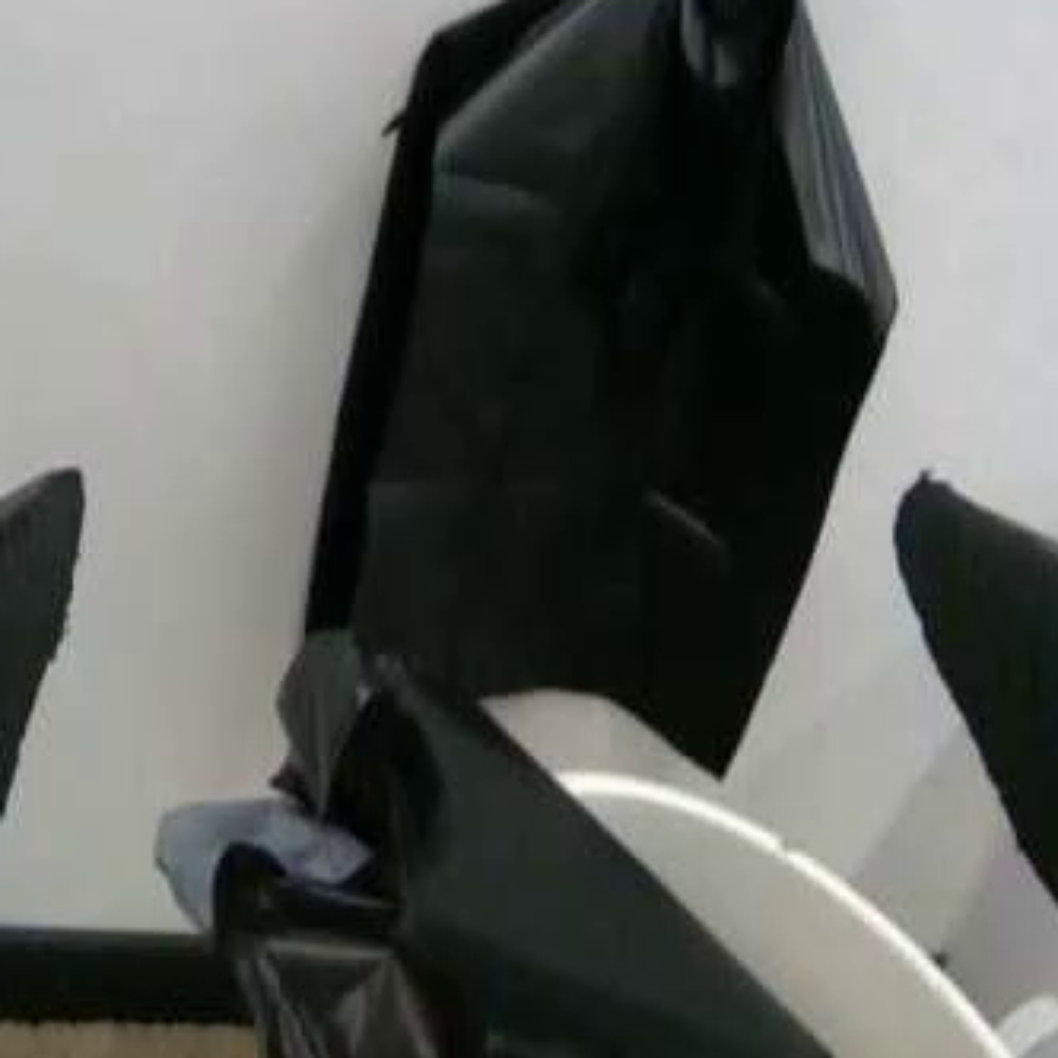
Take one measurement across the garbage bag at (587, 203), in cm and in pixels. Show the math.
Real size ≈ 26.4 cm
Endpoints: (398, 143), (895, 300)
Apparent size = √((895 - 398)² + (300 - 143)²) = 521 px
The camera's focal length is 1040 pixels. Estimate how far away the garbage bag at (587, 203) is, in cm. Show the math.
Distance from the camera = focal length × real size / apparent size = 1040 × 26.4 / 521 = 52.7 cm
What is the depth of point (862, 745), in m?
0.783
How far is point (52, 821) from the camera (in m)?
0.599
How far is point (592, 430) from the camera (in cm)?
59.3
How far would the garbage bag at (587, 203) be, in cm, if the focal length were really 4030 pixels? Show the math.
Distance from the camera = focal length × real size / apparent size = 4030 × 26.4 / 521 = 204.2 cm
